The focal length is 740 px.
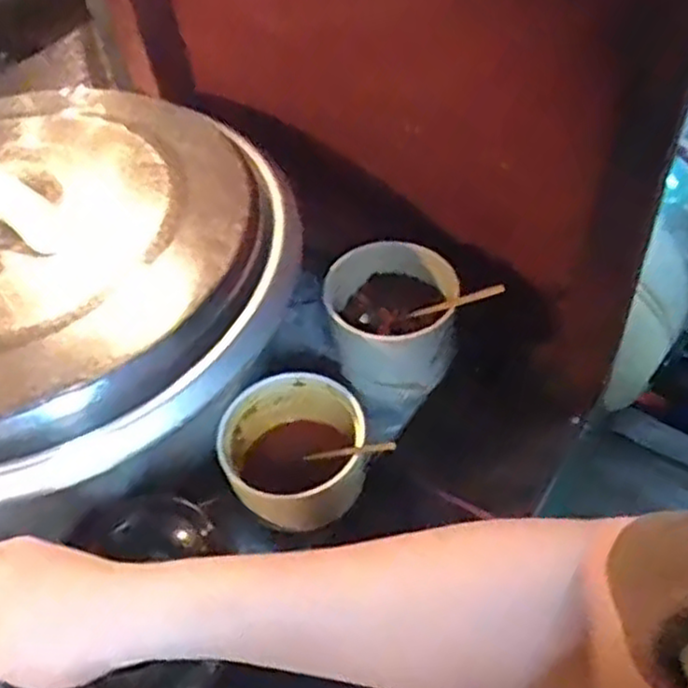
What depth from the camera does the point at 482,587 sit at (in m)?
0.369

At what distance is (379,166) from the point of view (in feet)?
2.257

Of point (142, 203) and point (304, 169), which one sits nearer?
point (142, 203)

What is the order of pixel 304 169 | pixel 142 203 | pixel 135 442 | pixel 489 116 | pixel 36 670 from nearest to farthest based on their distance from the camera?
1. pixel 36 670
2. pixel 135 442
3. pixel 142 203
4. pixel 489 116
5. pixel 304 169

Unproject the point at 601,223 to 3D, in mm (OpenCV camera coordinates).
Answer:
(237, -111, 670)

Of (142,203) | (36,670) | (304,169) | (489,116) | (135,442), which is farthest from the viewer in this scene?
(304,169)

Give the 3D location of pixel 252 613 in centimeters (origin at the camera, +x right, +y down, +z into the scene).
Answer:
(-4.6, 13.5, 37.8)

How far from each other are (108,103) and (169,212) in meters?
0.162

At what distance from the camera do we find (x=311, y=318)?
70.5 centimetres

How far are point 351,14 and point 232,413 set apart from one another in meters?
0.316

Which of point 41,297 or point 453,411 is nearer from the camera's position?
point 41,297

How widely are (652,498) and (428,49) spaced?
62.1 centimetres

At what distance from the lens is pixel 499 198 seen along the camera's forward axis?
2.299 feet

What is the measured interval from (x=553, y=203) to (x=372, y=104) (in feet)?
0.630

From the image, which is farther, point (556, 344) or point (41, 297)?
point (556, 344)

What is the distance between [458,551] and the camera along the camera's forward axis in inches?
15.13

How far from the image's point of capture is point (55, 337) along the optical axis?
19.19 inches

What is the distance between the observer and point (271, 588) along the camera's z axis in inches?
14.90

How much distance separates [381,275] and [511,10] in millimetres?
237

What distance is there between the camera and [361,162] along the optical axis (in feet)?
2.259

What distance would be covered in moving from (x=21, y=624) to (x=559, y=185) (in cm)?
53.2

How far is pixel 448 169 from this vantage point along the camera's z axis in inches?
26.99

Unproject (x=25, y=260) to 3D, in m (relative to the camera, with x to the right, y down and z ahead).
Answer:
(-0.218, -0.057, 0.520)
